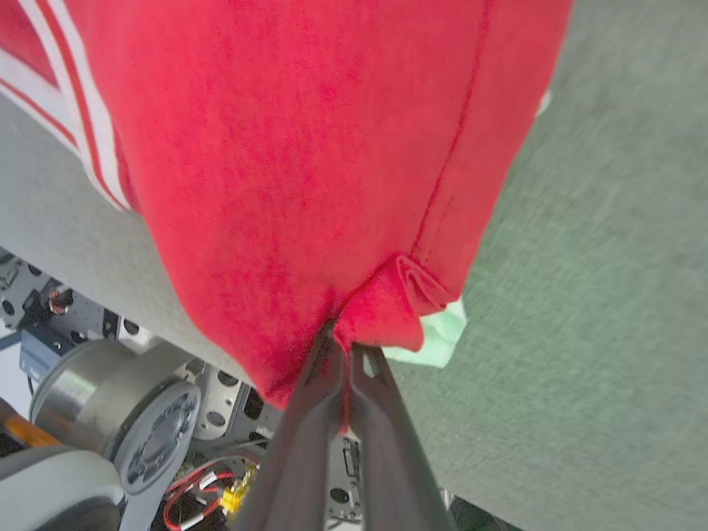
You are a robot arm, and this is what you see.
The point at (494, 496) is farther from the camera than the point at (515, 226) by 4.3 cm.
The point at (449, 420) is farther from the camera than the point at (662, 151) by 4.5 cm.
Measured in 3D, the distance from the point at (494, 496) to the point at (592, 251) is 11.0 cm.
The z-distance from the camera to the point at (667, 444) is 11.8 cm.
